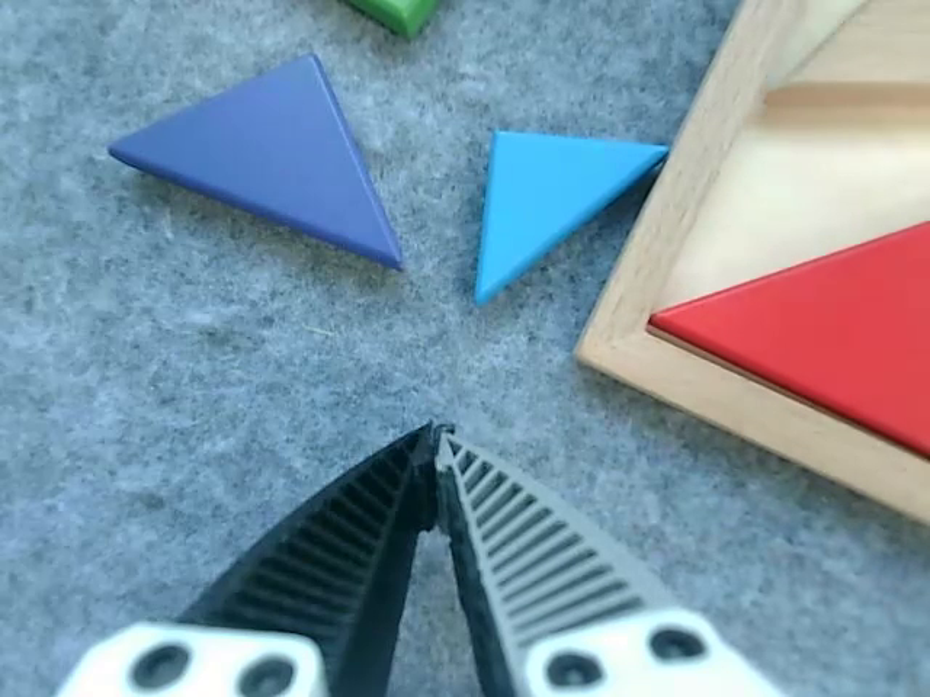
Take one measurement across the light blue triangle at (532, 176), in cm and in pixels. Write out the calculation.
True span ≈ 2.4 cm
Opposite edges: (497, 132), (574, 228)
Span in pixels = √((574 - 497)² + (228 - 132)²) = 123 px
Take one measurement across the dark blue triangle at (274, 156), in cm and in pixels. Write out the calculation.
True span ≈ 3.4 cm
Opposite edges: (253, 213), (313, 56)
Span in pixels = √((313 - 253)² + (213 - 56)²) = 168 px
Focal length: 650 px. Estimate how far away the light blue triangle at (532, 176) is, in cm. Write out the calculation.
Depth = focal length × true span / span in pixels = 650 × 2.4 / 123 = 12.7 cm
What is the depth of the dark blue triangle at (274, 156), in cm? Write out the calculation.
Depth = focal length × true span / span in pixels = 650 × 3.4 / 168 = 13.2 cm
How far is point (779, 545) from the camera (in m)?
0.127
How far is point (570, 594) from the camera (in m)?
0.082
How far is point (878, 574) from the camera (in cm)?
12.6
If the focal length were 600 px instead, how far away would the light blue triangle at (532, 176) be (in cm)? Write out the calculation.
Depth = focal length × true span / span in pixels = 600 × 2.4 / 123 = 11.7 cm
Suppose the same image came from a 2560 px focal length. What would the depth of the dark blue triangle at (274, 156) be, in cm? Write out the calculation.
Depth = focal length × true span / span in pixels = 2560 × 3.4 / 168 = 51.8 cm
